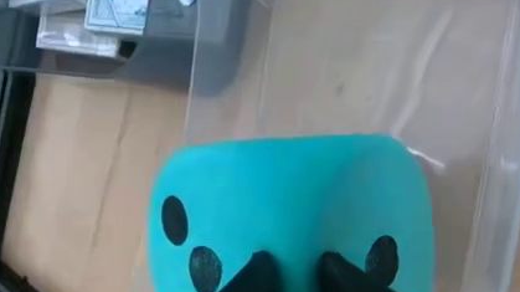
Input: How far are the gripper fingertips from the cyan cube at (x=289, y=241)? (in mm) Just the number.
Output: 14
